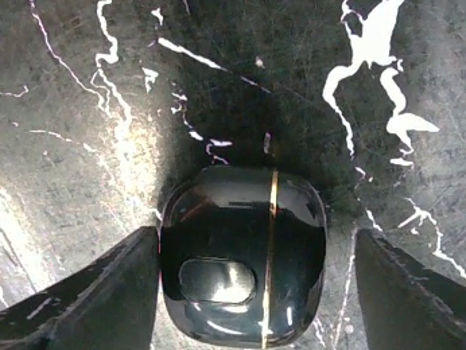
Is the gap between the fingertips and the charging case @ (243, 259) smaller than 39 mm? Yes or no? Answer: yes
